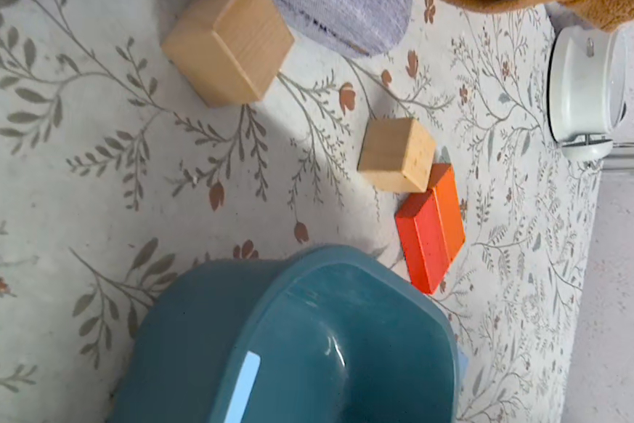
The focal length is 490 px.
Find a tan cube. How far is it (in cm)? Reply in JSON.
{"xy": [228, 42], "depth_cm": 16.2}
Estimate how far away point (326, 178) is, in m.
0.241
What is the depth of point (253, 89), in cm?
17.2
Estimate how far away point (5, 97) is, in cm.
13.9
